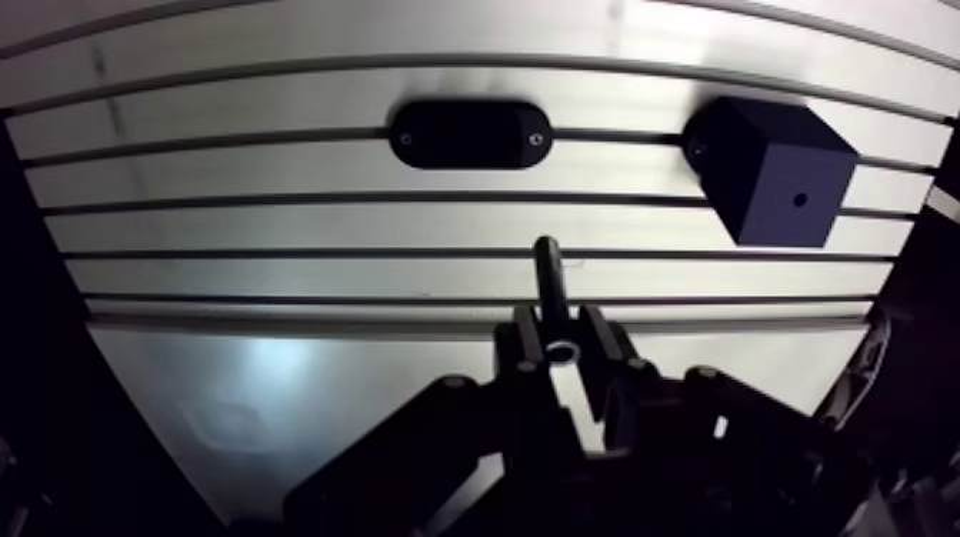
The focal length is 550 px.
Is the width of the black oval holder at (472, 134) above 2.4 centimetres?
a) Yes
b) No

a

Compute the depth of the black oval holder at (472, 134) in camera coordinates.
a) 86.4 centimetres
b) 32.9 centimetres
c) 140.0 centimetres
d) 53.3 centimetres

b

Whats the length of the black oval holder at (472, 134)
a) 17.8 centimetres
b) 10.5 centimetres

b

how far away is the dark blue cube at (779, 172) from the camera in this shot
a) 28.0 centimetres
b) 13.4 centimetres

a

how far the black oval holder at (472, 134) from the dark blue cube at (779, 172)
a) 18.9 centimetres
b) 11.4 centimetres

a

